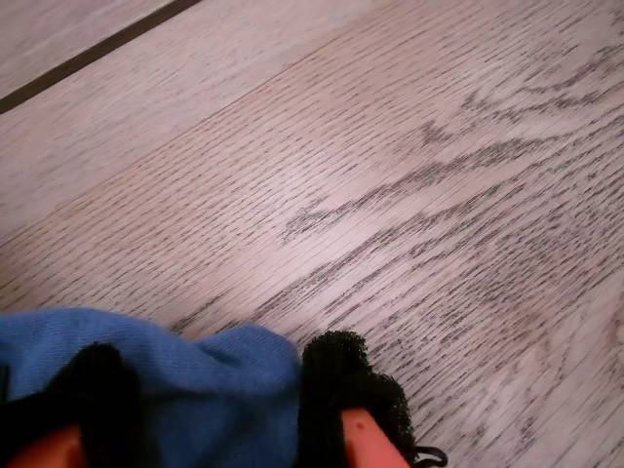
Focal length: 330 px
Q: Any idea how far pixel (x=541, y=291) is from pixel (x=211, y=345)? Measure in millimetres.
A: 94
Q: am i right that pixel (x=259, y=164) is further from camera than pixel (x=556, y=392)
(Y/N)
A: Y
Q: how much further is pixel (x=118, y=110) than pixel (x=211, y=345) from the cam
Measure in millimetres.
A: 41
